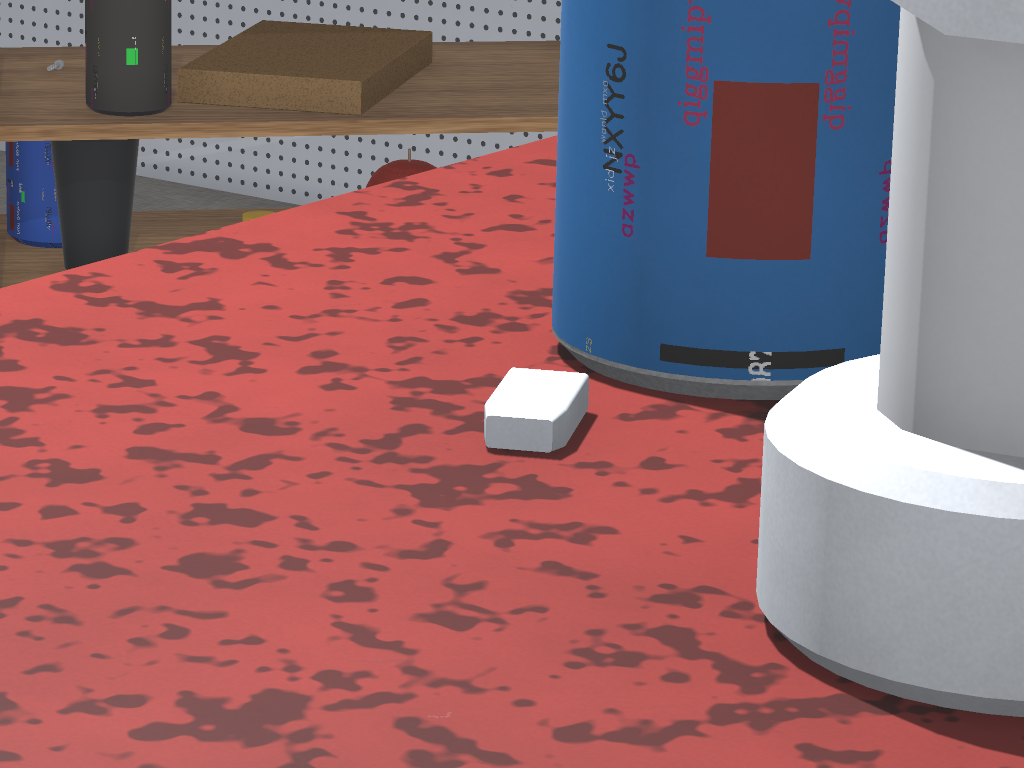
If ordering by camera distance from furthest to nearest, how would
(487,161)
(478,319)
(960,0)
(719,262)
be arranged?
(487,161) → (478,319) → (719,262) → (960,0)

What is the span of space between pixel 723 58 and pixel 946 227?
136 mm

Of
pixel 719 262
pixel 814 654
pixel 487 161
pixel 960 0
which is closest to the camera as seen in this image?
pixel 960 0

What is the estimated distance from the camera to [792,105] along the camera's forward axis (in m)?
0.618

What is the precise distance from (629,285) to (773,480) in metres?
0.135

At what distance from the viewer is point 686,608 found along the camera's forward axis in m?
0.527

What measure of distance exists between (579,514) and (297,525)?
0.157 feet

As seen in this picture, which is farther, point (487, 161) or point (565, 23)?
point (487, 161)

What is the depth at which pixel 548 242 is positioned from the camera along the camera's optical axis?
752mm

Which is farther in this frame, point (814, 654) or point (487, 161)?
point (487, 161)

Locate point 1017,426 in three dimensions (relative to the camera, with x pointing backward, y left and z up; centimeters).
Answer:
(-48.8, -7.3, -0.6)

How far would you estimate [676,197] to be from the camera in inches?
24.63

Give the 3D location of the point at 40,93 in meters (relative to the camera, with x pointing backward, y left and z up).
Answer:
(-2.677, 0.372, 0.229)

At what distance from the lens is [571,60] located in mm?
641

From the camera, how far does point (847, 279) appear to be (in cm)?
63.1

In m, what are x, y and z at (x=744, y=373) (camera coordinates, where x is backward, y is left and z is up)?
(-0.632, -0.043, 0.002)

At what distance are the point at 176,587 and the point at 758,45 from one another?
159 millimetres

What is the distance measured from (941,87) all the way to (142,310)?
0.247 m

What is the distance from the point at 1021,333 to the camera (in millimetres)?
485

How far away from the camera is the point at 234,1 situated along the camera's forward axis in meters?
4.243

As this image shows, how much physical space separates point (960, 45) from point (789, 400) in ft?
0.215

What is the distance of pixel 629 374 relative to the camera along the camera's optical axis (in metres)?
0.641
